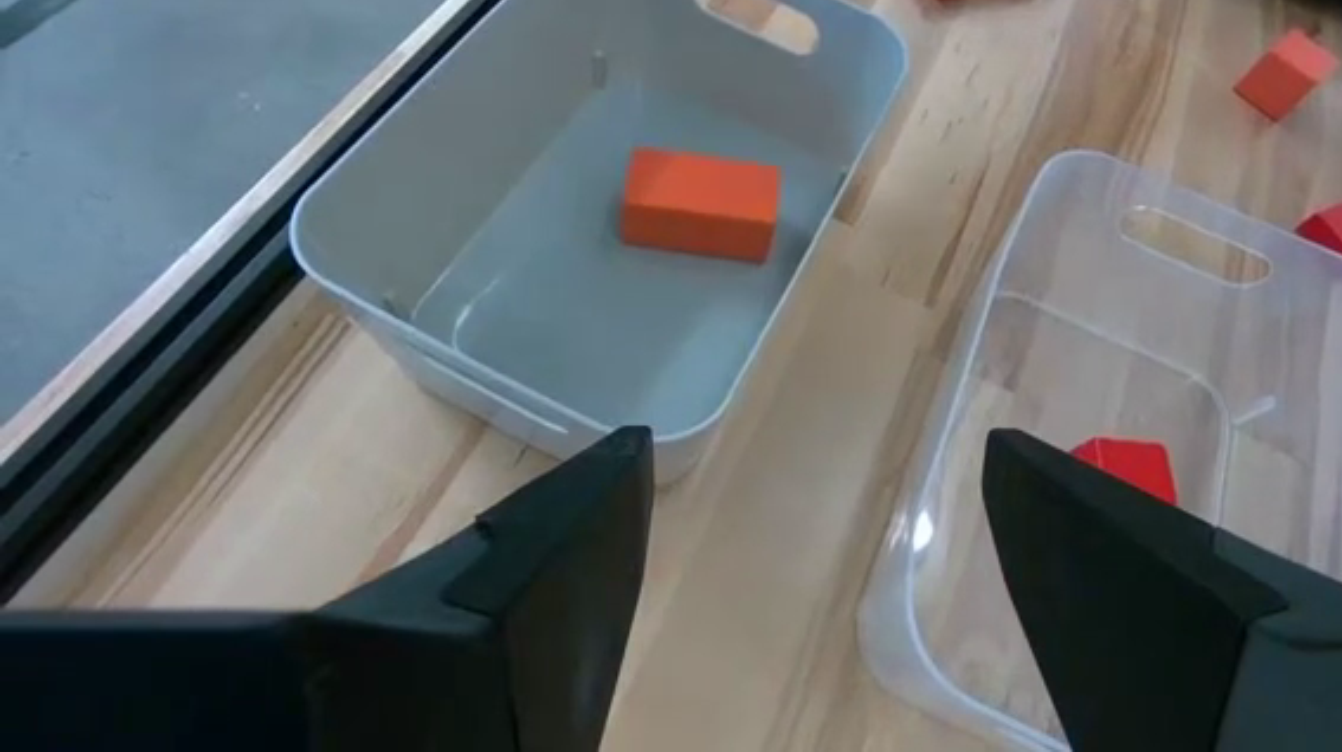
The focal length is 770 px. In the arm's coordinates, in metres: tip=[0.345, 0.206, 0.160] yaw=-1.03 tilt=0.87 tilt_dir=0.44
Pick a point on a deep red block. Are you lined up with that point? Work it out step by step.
Deep red block: at (1127, 457)
Going straight down, the gripper lands at: (731, 641)
Offset right in the image ≈ 0.142 m
Offset up in the image ≈ 0.062 m
Image right, in the arm's axes = (cos(yaw), sin(yaw)) = (cos(-1.03), sin(-1.03)) = (0.515, -0.857)
Image up, in the arm's axes = (-sin(yaw), cos(yaw)) = (0.857, 0.515)
Move = offset right * image right + offset up * image up = 0.142 * (0.515, -0.857) + 0.062 * (0.857, 0.515) = (0.126, -0.090) m
New position = tip + move = (0.345, 0.206) + (0.126, -0.090) = (0.471, 0.116) m
Distance to move = sqrt(0.126^2 + (-0.090)^2) = 0.155 m
Lined up (within 0.02 m)? 0.155 >= 0.02, so no
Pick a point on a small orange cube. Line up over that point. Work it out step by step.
Small orange cube: at (701, 197)
Going straight down, the gripper lands at: (731, 641)
Offset right in the image ≈ -0.019 m
Offset up in the image ≈ 0.160 m
Image right, in the arm's axes = (cos(yaw), sin(yaw)) = (cos(-1.03), sin(-1.03)) = (0.515, -0.857)
Image up, in the arm's axes = (-sin(yaw), cos(yaw)) = (0.857, 0.515)
Move = offset right * image right + offset up * image up = -0.019 * (0.515, -0.857) + 0.160 * (0.857, 0.515) = (0.127, 0.099) m
New position = tip + move = (0.345, 0.206) + (0.127, 0.099) = (0.472, 0.305) m
Distance to move = sqrt(0.127^2 + 0.099^2) = 0.161 m
Lined up before the move (within 0.02 m)? 0.161 >= 0.02, so no
